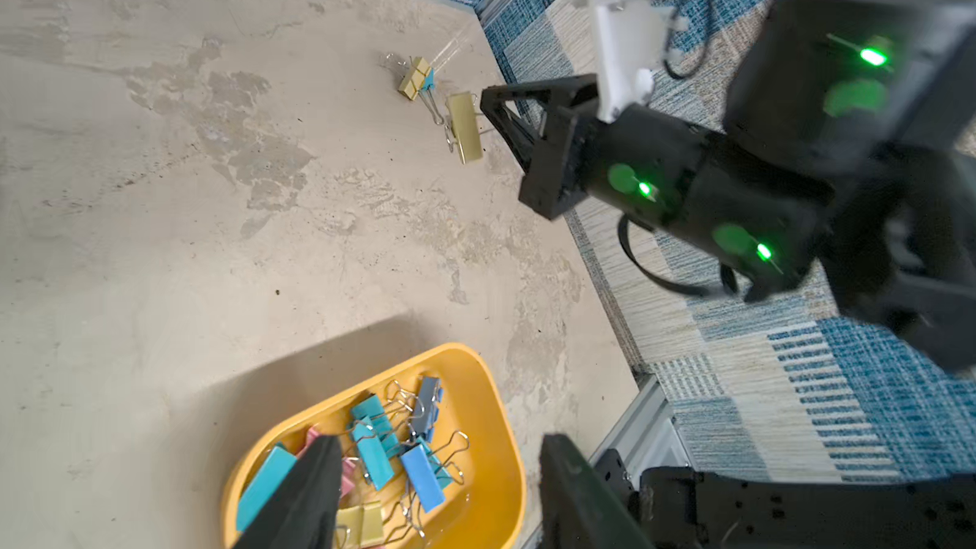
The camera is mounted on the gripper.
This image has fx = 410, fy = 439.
The blue binder clip @ (417, 465): lateral and vertical shift needed to align the TCP (mm)? Just the number. Count right and up as positive.
[-24, -246]
How far forward must the end effector still travel before its fingertips draw even with the teal metal binder clip @ (376, 465) (mm)? Just the number.
153
Need the left-right offset of the teal metal binder clip @ (376, 465) wrt the fingertips. Measure in mm. Just the number. Count right as positive.
-56
Estimate the vertical offset, in the gripper's own frame, from the end-effector axis to the teal metal binder clip @ (376, 465). Measure in mm. Just the number. Use signs: + is up.
-232
How far does the hand need to go straight ahead to be even with the blue binder clip @ (417, 465) (mm)? Just the number.
163
